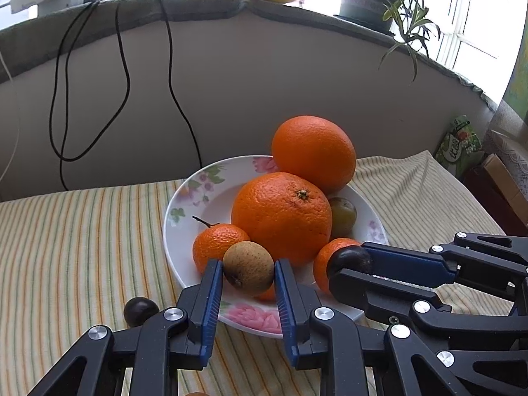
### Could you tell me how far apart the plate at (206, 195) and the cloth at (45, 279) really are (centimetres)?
15.9 cm

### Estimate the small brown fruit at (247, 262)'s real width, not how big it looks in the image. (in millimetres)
27 mm

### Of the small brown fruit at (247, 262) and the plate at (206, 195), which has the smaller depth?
The small brown fruit

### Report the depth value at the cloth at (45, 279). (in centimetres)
14.9 cm

